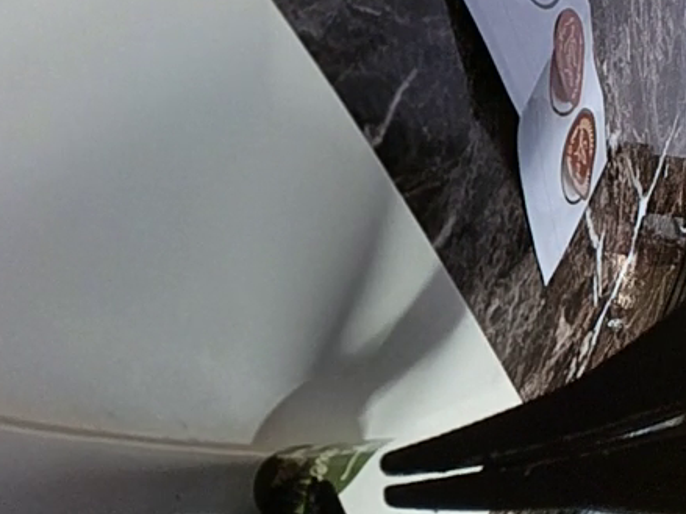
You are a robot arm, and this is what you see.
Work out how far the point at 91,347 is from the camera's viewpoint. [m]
Around 0.067 m.
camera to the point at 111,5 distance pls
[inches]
That's 2.3 in.
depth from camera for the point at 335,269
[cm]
I'd say 9.7 cm.
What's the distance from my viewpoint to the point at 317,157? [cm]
About 8.9 cm.
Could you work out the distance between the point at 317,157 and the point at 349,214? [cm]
1.3 cm or so.
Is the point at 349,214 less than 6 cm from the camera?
no
